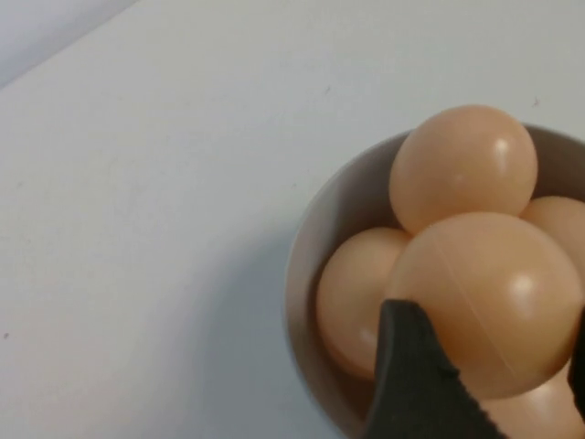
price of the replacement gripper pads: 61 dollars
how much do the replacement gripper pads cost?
61 dollars
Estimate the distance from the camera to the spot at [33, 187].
Around 324 mm.
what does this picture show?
it shows a dark gripper reaching for an egg among several others in a round container on a pale surface.
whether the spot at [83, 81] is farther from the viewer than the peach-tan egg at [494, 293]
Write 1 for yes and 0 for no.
1
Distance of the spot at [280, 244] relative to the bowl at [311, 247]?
Just about 48 mm.
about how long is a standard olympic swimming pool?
an olympic swimming pool is 50 metres long.
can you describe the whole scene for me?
a round container full of peach-tan eggs sits on a pale, plain surface, partly cut off by the right edge of the photo. dark gripper fingers reach in from the bottom right, around one of the eggs on top. the left side of the surface is mostly empty, with just a few small specks.
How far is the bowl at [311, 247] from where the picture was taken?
The camera is 213 mm from the bowl at [311, 247].
